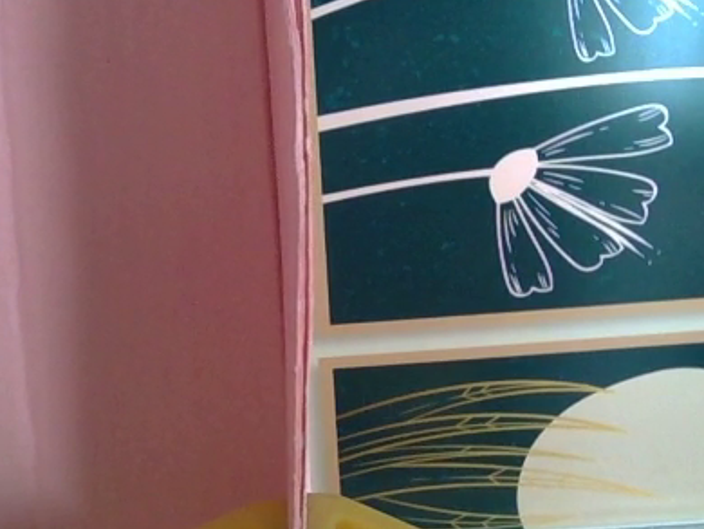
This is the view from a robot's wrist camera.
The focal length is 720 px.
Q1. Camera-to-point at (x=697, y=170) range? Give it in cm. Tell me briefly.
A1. Looks like 52.7 cm.

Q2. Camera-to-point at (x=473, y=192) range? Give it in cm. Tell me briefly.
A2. Looks like 51.9 cm.

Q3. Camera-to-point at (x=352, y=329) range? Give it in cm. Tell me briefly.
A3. Looks like 56.8 cm.

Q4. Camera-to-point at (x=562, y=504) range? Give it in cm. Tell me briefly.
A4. Looks like 68.5 cm.

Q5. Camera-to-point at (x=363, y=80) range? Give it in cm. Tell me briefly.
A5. Looks like 47.2 cm.

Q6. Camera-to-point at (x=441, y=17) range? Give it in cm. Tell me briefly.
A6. Looks like 45.8 cm.

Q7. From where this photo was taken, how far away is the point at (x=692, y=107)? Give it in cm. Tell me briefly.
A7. It's roughly 50.3 cm from the lens.

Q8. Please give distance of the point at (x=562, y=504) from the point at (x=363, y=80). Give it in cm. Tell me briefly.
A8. ~44.7 cm

